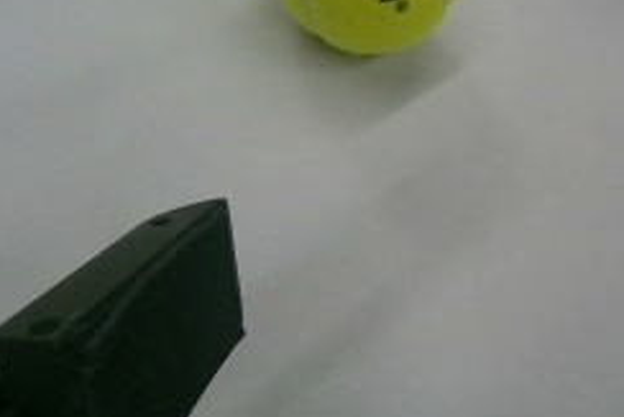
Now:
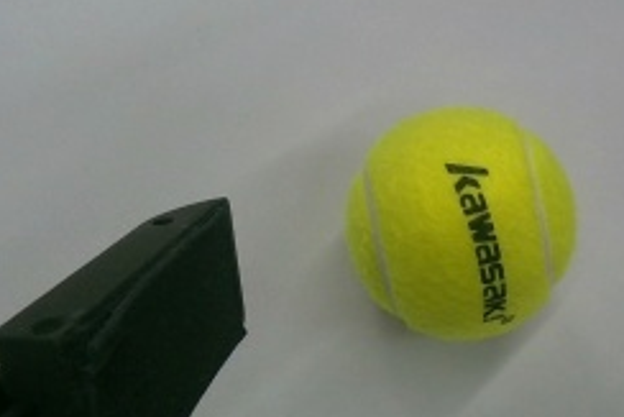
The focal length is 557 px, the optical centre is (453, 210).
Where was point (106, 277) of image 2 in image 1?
on the gripper
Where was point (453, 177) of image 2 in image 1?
out of view
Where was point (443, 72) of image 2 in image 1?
out of view
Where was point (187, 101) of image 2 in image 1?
out of view
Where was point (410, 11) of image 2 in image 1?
out of view
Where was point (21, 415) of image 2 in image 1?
on the gripper
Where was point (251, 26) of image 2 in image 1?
out of view
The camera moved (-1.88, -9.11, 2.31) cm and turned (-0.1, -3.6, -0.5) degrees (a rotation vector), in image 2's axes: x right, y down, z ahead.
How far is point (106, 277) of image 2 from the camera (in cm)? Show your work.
Match in image 1: it moves with the camera, so can't triangulate
Depth ≈ 6.8 cm
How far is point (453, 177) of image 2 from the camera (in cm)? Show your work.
Match in image 1: out of view, so can't triangulate
Depth ≈ 13.3 cm
